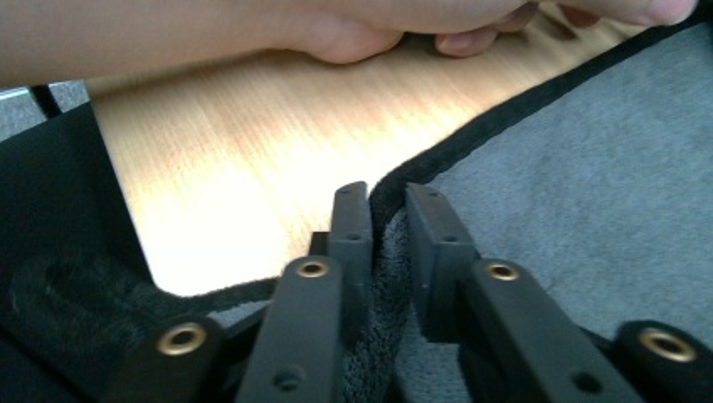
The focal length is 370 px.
At what distance from the camera does the surface at x=338, y=32 appear? (Unit: metres) Round it. -> ~0.13 m
At what distance from the camera does the surface at x=126, y=187 appear? (Unit: metres) Round it. -> ~0.12 m
At what distance from the camera does the surface at x=503, y=230 appear? (Unit: metres) Round it. -> ~0.10 m
At what distance from the camera does the surface at x=172, y=247 appear? (Unit: metres) Round it. -> ~0.12 m
At what distance from the camera does the surface at x=690, y=251 appear? (Unit: metres) Round it. -> ~0.11 m
At what distance from the camera does the surface at x=323, y=135 appear? (Unit: metres) Round it. -> ~0.14 m
